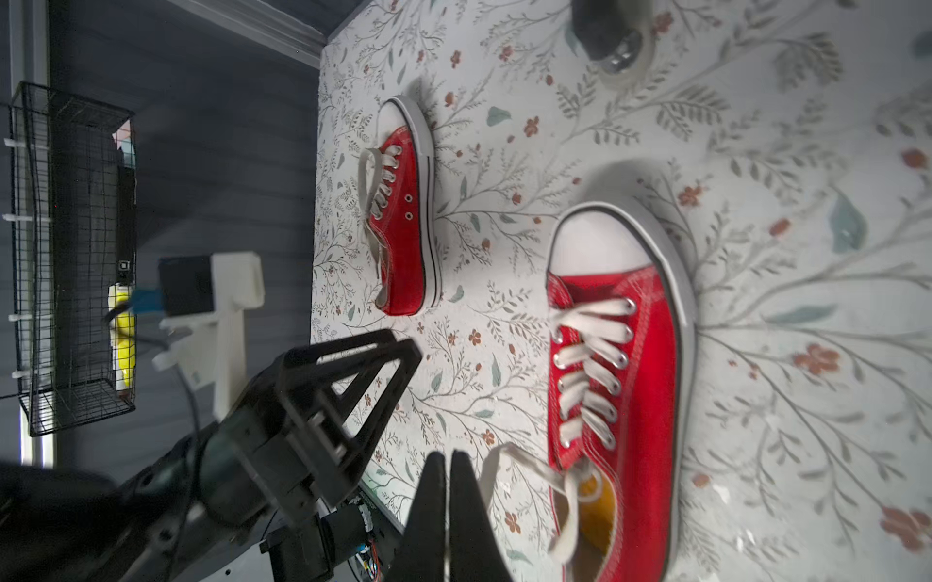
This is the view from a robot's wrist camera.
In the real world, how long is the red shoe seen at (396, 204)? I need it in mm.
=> 239 millimeters
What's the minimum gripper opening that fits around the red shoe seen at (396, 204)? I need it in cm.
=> 8.2 centimeters
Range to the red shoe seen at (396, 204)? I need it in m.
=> 0.362 meters
